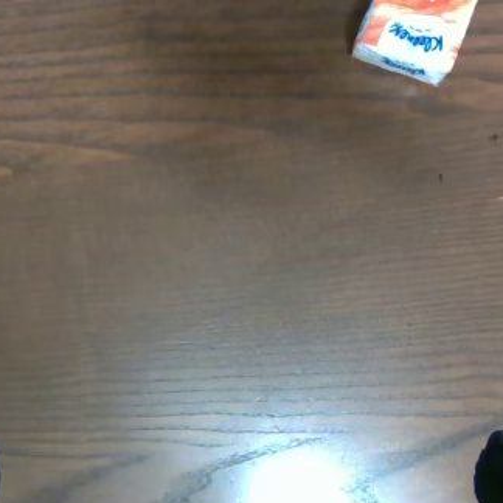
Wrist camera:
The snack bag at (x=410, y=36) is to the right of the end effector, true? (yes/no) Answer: yes
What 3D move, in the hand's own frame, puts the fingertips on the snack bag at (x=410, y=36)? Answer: right 94 millimetres, up 72 millimetres, forward 226 millimetres
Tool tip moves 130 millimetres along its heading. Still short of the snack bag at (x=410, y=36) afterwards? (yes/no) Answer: yes
